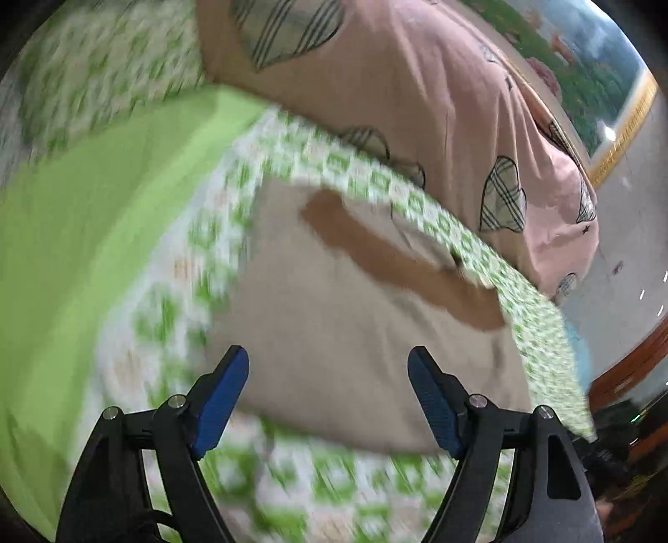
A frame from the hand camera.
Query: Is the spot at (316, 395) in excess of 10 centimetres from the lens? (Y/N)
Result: Y
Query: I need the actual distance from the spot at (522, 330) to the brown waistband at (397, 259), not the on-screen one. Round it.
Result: 39 centimetres
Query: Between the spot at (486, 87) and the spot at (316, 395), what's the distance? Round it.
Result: 56 centimetres
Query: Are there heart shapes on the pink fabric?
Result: Yes, plaid hearts.
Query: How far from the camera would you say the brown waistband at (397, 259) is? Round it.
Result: 33 centimetres
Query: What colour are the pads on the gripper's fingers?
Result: The finger pads are dark blue.
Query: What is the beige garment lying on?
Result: A patterned green and white sheet.
